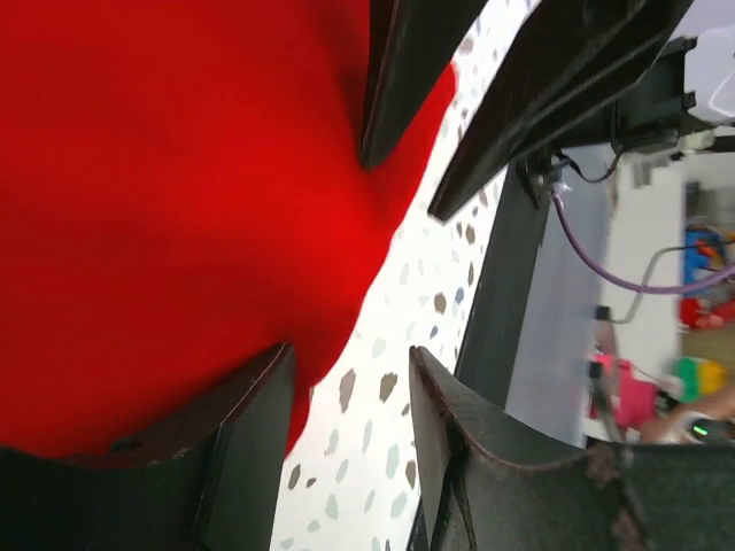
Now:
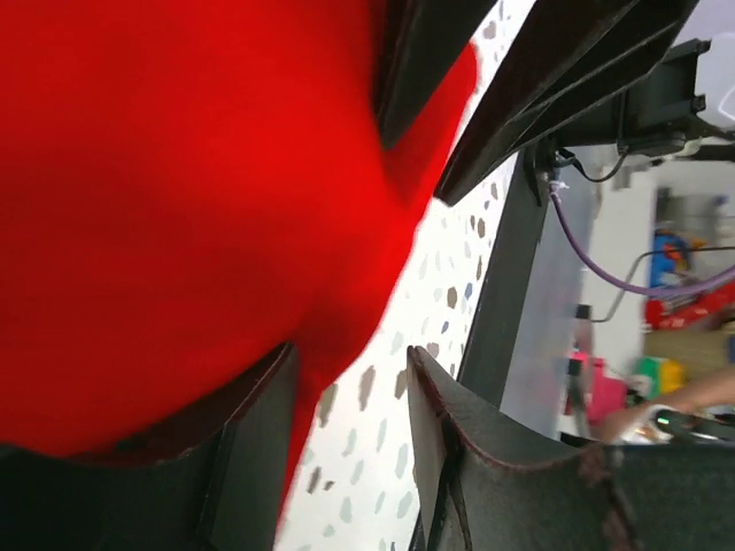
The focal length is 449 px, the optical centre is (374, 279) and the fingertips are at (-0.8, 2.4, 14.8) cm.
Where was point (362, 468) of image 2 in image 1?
[347, 468]
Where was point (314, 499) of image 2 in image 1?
[295, 495]
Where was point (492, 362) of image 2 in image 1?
[491, 365]
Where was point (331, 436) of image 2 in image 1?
[310, 436]
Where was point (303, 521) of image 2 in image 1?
[285, 516]
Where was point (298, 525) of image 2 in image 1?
[279, 519]
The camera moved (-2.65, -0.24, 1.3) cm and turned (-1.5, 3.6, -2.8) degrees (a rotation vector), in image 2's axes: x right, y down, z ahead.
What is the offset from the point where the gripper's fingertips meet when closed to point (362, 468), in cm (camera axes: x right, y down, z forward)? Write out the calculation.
In image 1: (347, 468)
Lens distortion: small
Corrected for the turn = (347, 468) rotated by (1.5, -3.6, 2.8) degrees = (310, 453)
Disparity in x = 310 - 362 = -52 px
Pixels from centre = 310 - 374 = -64 px
Depth = (focal length * move right - pixels from centre * move ahead) / disparity = (449 * (-2.65) - (-64) * 1.3) / (-52) = (-1189.85 - (-83.2)) / (-52) = -1106.65 / (-52) = 21.3 cm
Right of the camera = (x - centre x) * depth / focal length = (362 - 374) * 21.3 / 449 = -0.6 cm
Down from the camera = (y - centre y) * depth / focal length = (468 - 279) * 21.3 / 449 = 9.0 cm
Offset = (right, down, depth) - fingertips = (-0.6, 9.0, 21.3) - (-0.8, 2.4, 14.8) = (0.2, 6.6, 6.5) cm
Between the fingers? no
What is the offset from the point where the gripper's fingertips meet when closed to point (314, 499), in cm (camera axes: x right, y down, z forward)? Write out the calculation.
In image 1: (295, 495)
Lens distortion: small
Corrected for the turn = (295, 495) rotated by (1.5, -3.6, 2.8) degrees = (256, 479)
Disparity in x = 256 - 314 = -58 px
Pixels from centre = 256 - 374 = -118 px
Depth = (focal length * move right - pixels from centre * move ahead) / disparity = (449 * (-2.65) - (-118) * 1.3) / (-58) = (-1189.85 - (-153.4)) / (-58) = -1036.45 / (-58) = 17.9 cm
Right of the camera = (x - centre x) * depth / focal length = (314 - 374) * 17.9 / 449 = -2.4 cm
Down from the camera = (y - centre y) * depth / focal length = (499 - 279) * 17.9 / 449 = 8.8 cm
Offset = (right, down, depth) - fingertips = (-2.4, 8.8, 17.9) - (-0.8, 2.4, 14.8) = (-1.6, 6.4, 3.1) cm
Between the fingers? no
